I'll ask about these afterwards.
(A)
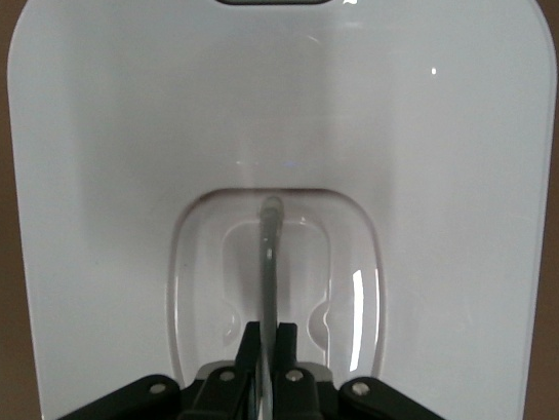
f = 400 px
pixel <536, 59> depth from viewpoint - 0.156 meters
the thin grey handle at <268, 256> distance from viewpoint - 0.169 meters
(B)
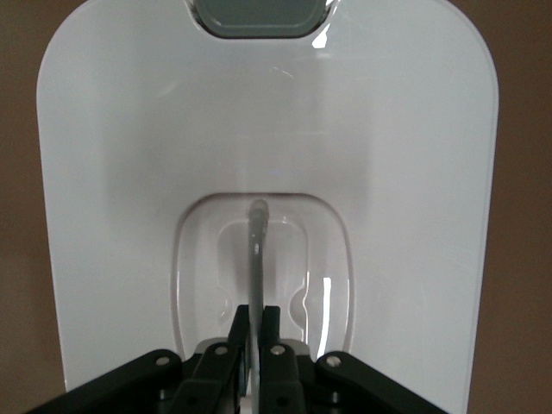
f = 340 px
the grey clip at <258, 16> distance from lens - 0.151 meters
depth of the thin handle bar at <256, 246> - 0.165 meters
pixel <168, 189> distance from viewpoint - 0.169 meters
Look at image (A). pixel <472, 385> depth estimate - 0.186 meters
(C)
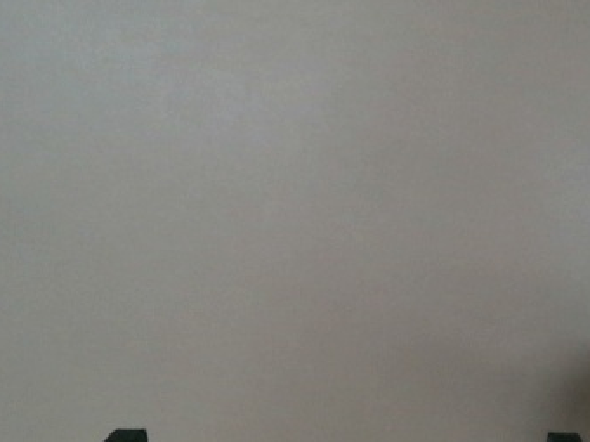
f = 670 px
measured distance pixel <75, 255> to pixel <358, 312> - 0.267 meters
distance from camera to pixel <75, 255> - 0.655 meters
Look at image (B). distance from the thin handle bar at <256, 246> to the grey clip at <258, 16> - 0.107 meters
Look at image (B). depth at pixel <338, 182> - 0.166 meters
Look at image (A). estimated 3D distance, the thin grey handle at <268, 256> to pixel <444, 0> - 0.124 meters
